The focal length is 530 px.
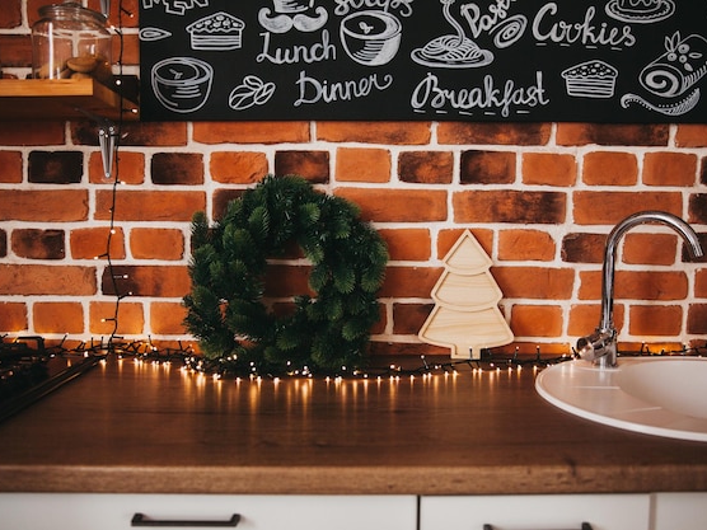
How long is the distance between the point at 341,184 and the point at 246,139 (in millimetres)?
257

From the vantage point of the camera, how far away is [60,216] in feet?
4.35

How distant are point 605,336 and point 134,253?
1111mm

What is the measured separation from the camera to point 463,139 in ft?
4.25

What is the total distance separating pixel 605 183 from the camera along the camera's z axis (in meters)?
1.30

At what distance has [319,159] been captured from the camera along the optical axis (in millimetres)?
1304

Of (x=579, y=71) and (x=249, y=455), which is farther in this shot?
(x=579, y=71)

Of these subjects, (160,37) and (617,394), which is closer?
(617,394)

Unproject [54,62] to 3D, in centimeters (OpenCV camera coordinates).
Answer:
(-63, -42, 112)

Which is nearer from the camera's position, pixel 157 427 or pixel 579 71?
pixel 157 427

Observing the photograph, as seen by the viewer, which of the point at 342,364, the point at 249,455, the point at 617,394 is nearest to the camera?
the point at 249,455

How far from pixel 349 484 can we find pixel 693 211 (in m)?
1.12

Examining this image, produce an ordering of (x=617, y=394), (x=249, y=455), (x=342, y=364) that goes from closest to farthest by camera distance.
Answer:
(x=249, y=455), (x=617, y=394), (x=342, y=364)

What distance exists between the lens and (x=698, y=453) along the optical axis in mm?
765

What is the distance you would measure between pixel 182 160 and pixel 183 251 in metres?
0.22

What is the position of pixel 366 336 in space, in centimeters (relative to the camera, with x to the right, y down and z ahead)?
(3, 16, 123)

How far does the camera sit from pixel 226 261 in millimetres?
1155

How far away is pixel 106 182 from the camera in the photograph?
4.33 feet

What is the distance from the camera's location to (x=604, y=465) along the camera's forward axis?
2.42ft

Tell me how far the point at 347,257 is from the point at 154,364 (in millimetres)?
505

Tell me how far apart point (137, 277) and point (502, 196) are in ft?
3.05

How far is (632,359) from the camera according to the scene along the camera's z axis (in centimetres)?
120

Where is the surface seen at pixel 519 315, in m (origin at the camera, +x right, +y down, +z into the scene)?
(0.42, 0.13, 1.33)
